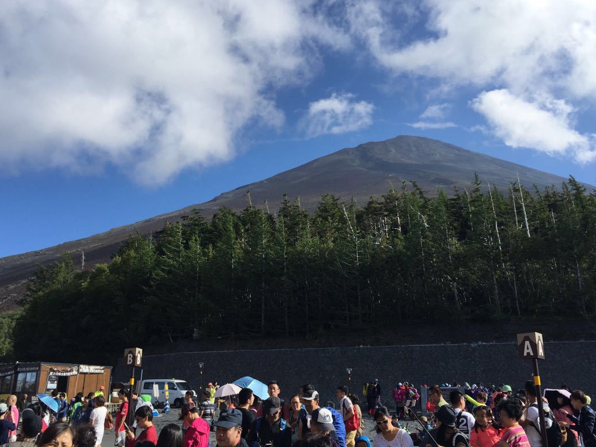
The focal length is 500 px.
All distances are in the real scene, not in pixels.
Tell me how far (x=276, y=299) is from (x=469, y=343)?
15.6 m

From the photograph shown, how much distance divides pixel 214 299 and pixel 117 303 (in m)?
9.92

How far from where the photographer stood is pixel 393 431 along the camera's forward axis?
5.73m

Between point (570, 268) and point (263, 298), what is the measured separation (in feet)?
74.6

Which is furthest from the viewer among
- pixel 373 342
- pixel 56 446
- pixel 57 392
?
pixel 373 342

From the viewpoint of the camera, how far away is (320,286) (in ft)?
126

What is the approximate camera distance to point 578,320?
31280mm

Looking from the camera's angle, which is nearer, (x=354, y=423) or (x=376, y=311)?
(x=354, y=423)

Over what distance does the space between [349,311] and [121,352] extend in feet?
69.8

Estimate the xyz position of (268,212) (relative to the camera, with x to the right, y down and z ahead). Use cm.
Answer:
(-411, -143, 6884)

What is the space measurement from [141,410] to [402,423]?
1520 centimetres

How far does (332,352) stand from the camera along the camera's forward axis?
105 ft

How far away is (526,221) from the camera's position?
1779 inches

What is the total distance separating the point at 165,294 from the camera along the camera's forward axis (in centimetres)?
4282

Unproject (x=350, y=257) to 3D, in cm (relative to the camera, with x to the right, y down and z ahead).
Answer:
(402, 264, 3792)

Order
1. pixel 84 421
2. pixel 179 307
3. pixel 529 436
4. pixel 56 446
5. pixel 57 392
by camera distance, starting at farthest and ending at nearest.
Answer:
pixel 179 307
pixel 57 392
pixel 84 421
pixel 529 436
pixel 56 446

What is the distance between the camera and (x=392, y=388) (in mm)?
29490

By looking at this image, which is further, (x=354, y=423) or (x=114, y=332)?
(x=114, y=332)

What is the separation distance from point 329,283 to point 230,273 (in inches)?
331

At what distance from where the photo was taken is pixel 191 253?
4414 centimetres

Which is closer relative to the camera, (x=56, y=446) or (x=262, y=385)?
(x=56, y=446)

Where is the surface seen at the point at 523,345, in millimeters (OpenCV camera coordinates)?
(3464, 1876, 7583)

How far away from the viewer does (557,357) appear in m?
27.5
